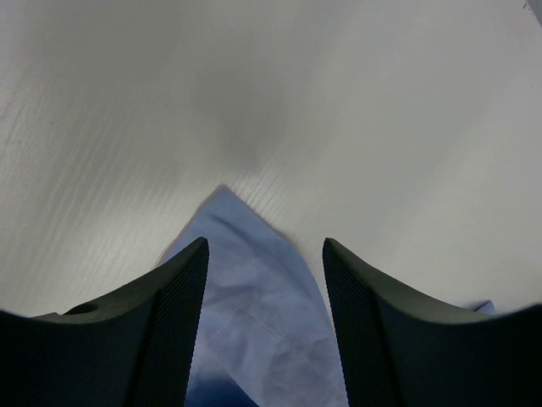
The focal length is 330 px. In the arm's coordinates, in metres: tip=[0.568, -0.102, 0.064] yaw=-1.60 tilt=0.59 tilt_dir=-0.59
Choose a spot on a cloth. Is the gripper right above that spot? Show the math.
Cloth: at (266, 351)
Where the gripper would land: (239, 210)
Gap right in the image: about 0.004 m
Gap up in the image: about -0.072 m
Image right, in the arm's axes = (cos(yaw), sin(yaw)) = (cos(-1.60), sin(-1.60)) = (-0.029, -1.000)
Image up, in the arm's axes = (-sin(yaw), cos(yaw)) = (1.000, -0.029)
Move = gap right * image right + gap up * image up = 0.004 * (-0.029, -1.000) + (-0.072) * (1.000, -0.029) = (-0.072, -0.002) m
Target = tip + move = (0.568, -0.102) + (-0.072, -0.002) = (0.496, -0.104) m
Distance to move = sqrt((-0.072)^2 + (-0.002)^2) = 0.072 m
Lined up (within 0.02 m)? 0.072 >= 0.02, so no
